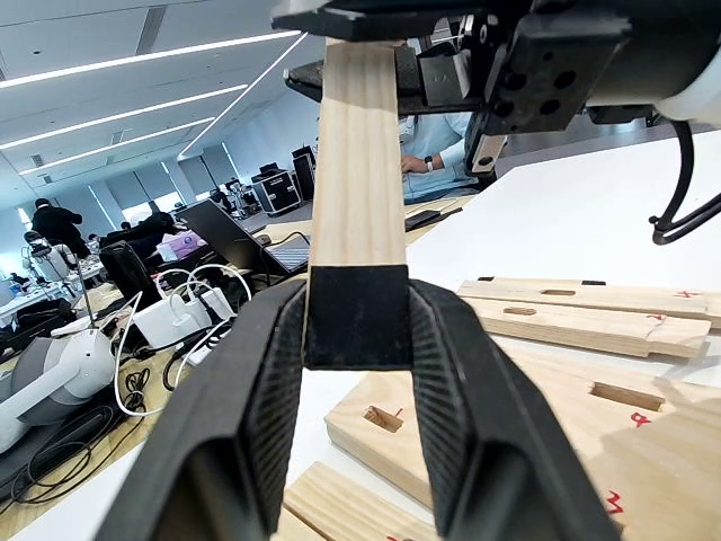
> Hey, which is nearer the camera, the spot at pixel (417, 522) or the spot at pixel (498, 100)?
The spot at pixel (498, 100)
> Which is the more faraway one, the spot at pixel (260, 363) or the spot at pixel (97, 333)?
The spot at pixel (97, 333)
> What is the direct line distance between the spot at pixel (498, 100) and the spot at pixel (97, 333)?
Around 67.5 centimetres
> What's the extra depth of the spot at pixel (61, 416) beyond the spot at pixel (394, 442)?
Around 23.6 centimetres
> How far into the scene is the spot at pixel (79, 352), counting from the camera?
Around 51.6 centimetres
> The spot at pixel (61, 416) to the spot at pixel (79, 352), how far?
Around 9.2 centimetres
